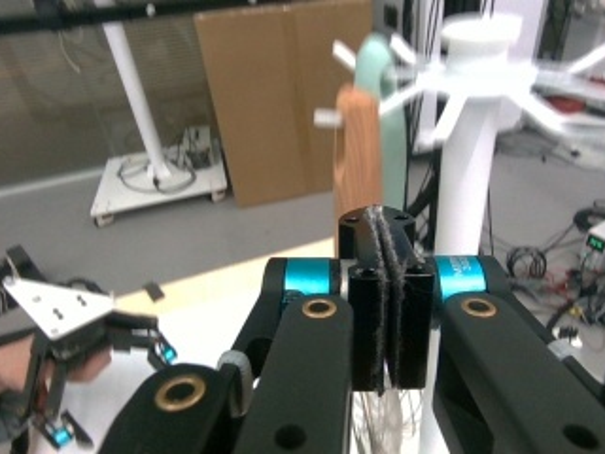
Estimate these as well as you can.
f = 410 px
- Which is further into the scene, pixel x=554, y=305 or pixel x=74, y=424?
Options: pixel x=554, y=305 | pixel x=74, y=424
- pixel x=554, y=305
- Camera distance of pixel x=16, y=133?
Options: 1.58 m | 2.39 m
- 2.39 m
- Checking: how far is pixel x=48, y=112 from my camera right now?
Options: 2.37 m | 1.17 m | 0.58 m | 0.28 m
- 2.37 m
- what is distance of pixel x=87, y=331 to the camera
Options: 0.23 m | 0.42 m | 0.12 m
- 0.42 m
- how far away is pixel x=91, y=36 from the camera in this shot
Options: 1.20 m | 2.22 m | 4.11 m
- 2.22 m
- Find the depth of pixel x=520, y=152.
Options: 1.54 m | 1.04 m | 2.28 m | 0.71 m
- 2.28 m
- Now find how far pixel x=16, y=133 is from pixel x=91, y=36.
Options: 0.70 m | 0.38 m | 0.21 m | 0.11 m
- 0.70 m
